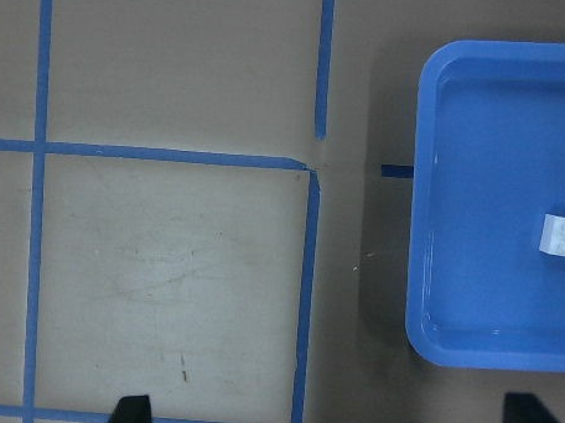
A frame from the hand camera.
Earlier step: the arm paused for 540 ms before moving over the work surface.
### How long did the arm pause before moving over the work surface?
540 ms

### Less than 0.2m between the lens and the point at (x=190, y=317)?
no

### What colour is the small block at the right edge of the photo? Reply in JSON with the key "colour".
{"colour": "white"}

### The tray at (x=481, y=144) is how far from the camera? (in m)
0.485m

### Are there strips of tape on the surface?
Yes, strips of tape mark out lines on the surface.

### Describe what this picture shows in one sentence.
A blue tray with a small white object in it sits on a scuffed grey-brown surface marked with lines of blue tape, seen from above.

